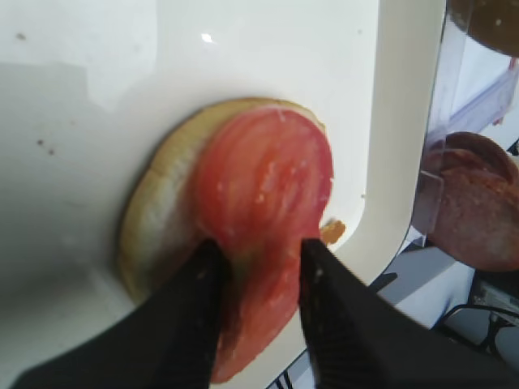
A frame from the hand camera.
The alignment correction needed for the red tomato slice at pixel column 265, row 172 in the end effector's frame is 0 mm right and 31 mm up.
